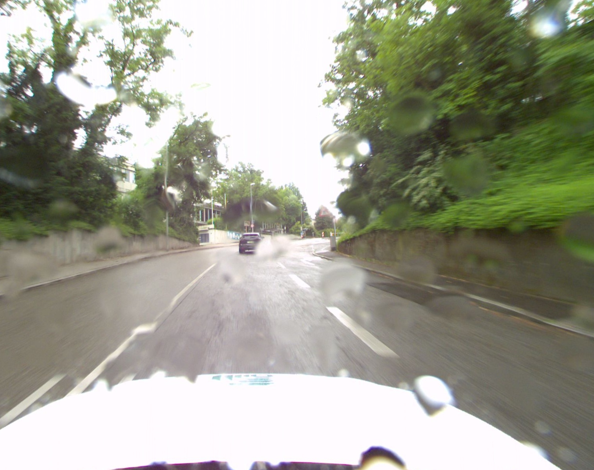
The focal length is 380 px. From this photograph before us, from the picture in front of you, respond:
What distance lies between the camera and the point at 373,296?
9334 millimetres

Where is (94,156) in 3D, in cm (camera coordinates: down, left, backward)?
(-442, 1165, -2015)

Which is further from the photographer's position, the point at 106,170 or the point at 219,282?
the point at 106,170

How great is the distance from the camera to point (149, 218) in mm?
29900

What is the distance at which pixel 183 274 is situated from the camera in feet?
45.3

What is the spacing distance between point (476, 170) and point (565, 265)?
3790mm

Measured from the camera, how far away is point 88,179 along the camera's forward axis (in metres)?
20.4

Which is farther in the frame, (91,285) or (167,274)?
(167,274)

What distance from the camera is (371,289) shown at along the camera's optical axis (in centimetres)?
1047

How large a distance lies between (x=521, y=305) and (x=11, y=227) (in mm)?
15323

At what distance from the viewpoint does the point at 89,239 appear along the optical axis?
1890cm

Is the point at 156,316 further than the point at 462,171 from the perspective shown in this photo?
No

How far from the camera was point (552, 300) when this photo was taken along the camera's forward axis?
846cm

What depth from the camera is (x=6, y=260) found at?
1180 centimetres

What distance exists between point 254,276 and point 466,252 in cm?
655

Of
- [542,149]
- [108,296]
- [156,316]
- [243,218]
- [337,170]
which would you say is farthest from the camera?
[243,218]

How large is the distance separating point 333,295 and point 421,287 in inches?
114

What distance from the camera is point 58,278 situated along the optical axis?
37.6 feet

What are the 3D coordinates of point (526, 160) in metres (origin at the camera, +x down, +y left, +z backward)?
(-2.10, -6.41, -12.12)

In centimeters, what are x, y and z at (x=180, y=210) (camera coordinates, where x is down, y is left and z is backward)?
(-274, 1355, -4179)

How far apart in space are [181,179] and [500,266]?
113 ft

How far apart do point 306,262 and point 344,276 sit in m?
6.46

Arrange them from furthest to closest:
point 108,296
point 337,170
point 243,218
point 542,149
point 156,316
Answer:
point 243,218 > point 337,170 > point 542,149 > point 108,296 > point 156,316
